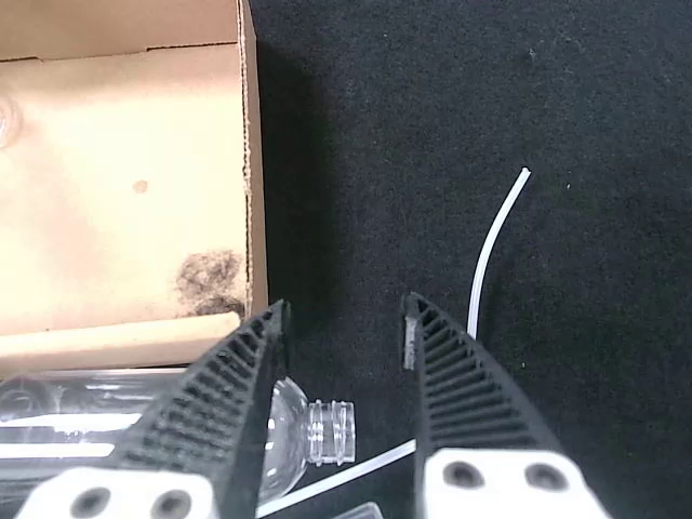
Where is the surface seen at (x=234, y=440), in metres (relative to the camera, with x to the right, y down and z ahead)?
(-0.019, 0.033, 0.088)

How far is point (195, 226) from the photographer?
0.659 feet

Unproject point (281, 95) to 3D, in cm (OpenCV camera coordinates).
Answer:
(-2.6, -7.1, 22.2)

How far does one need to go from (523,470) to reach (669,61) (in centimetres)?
22.2

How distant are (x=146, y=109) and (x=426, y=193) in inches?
5.08

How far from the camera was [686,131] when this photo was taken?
21.0 centimetres

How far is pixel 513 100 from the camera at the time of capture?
21.8 centimetres

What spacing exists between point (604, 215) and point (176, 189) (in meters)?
0.176

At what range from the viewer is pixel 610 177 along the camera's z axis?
0.204 metres

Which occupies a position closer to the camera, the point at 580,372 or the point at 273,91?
the point at 580,372

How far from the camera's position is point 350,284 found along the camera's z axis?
0.193m

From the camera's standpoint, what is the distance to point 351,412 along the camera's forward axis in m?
0.158

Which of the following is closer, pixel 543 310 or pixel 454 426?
pixel 454 426

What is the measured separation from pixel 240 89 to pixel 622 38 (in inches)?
6.95

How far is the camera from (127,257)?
198 millimetres

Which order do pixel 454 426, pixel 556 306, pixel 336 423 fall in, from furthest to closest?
1. pixel 556 306
2. pixel 336 423
3. pixel 454 426

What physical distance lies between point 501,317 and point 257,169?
0.109 meters

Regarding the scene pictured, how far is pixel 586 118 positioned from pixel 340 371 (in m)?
0.151

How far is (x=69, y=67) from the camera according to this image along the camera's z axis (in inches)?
8.98

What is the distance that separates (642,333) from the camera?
0.604ft

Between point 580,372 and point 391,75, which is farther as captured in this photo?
point 391,75

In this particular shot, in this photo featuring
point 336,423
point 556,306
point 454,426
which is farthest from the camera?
point 556,306

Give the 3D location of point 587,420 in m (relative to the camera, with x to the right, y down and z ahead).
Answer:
(0.088, 0.059, 0.175)
